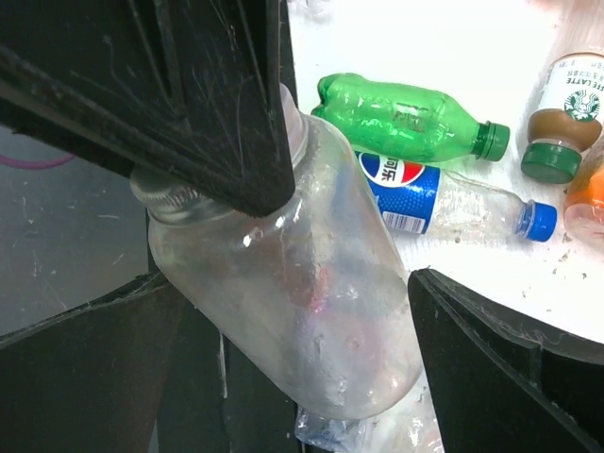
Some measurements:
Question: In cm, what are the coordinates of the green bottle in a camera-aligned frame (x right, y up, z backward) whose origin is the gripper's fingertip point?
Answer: [8.0, 10.3, -17.8]

